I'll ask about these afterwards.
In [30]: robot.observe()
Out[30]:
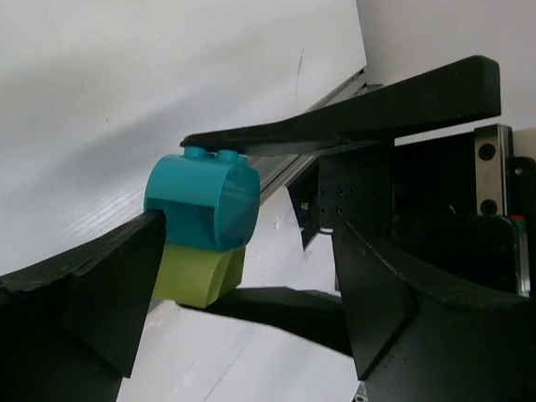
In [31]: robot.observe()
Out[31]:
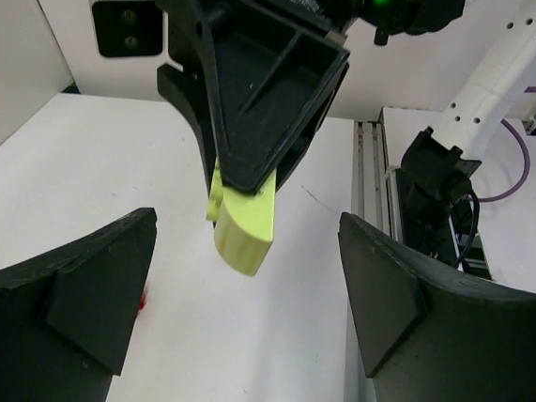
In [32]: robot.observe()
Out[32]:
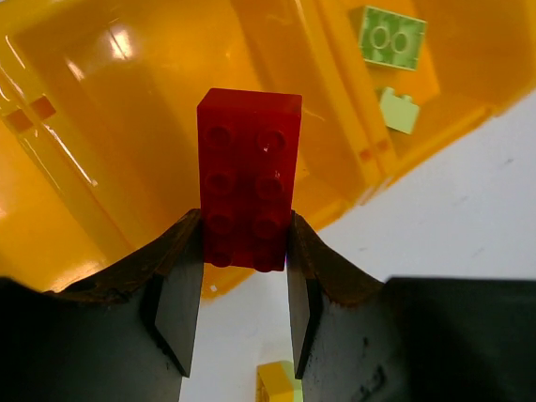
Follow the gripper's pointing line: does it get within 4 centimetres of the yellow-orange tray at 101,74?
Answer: Nope
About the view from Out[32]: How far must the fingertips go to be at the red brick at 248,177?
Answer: 3.4 centimetres
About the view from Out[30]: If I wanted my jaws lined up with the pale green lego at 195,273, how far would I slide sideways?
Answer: Left by 1.9 centimetres
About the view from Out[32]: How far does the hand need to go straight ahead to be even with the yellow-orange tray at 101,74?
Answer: 9.4 centimetres
